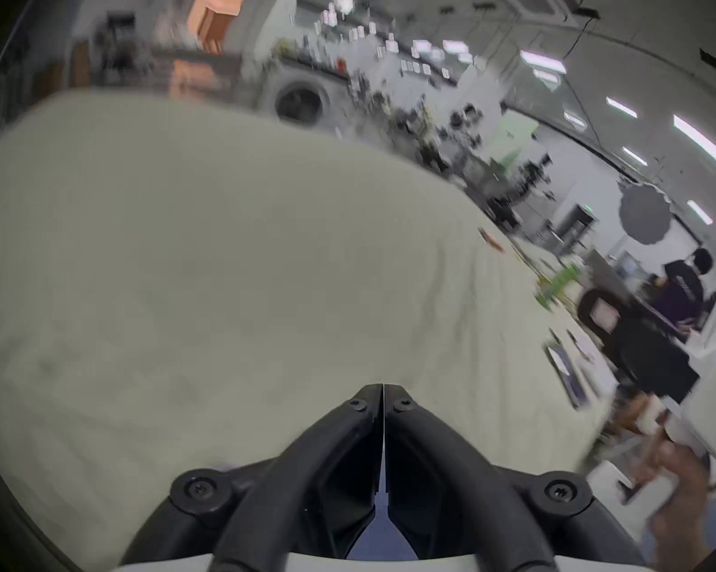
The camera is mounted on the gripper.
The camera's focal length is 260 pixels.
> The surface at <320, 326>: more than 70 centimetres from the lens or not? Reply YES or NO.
NO
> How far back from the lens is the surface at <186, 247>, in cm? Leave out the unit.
26.2
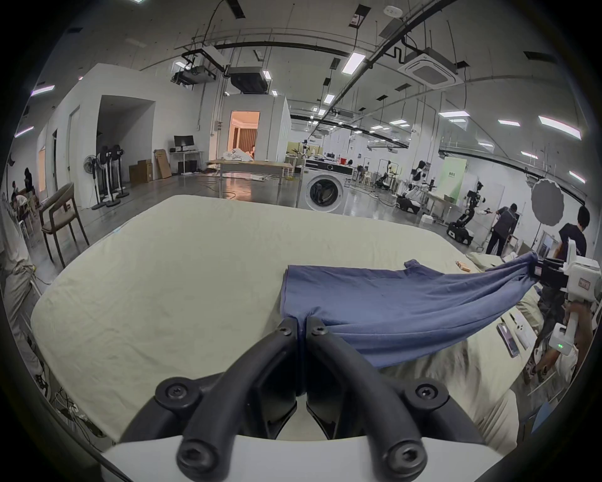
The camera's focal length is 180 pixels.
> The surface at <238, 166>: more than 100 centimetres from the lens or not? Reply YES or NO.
YES
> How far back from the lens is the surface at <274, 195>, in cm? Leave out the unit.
365.6
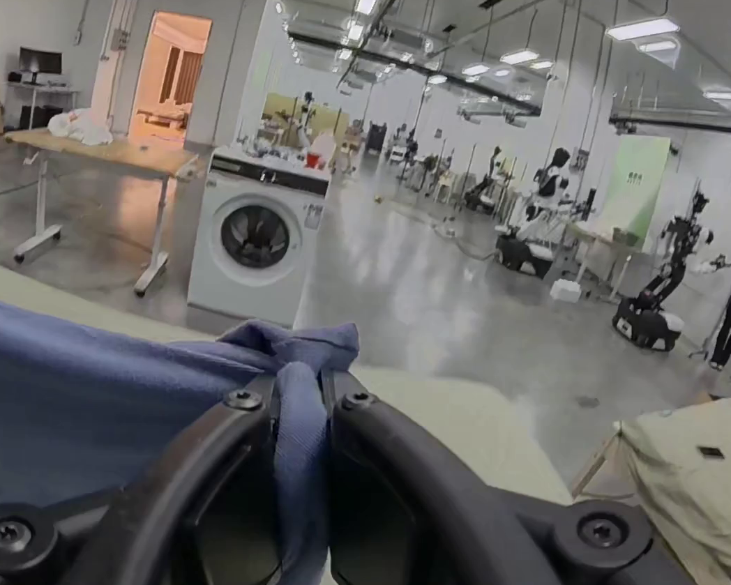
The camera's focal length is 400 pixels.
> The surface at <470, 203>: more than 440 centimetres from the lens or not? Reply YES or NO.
YES
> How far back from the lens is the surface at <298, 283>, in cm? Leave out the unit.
196.9
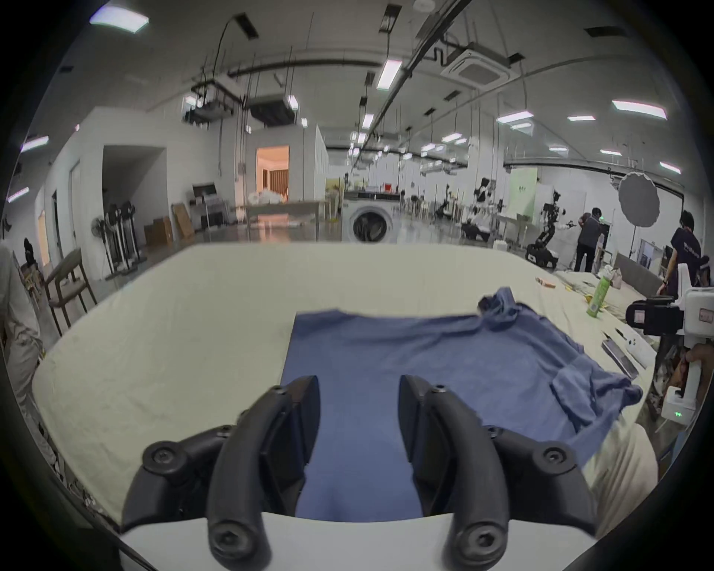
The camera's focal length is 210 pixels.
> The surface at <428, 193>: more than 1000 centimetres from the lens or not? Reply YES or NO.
NO
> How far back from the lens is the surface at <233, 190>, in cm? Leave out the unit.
510.8
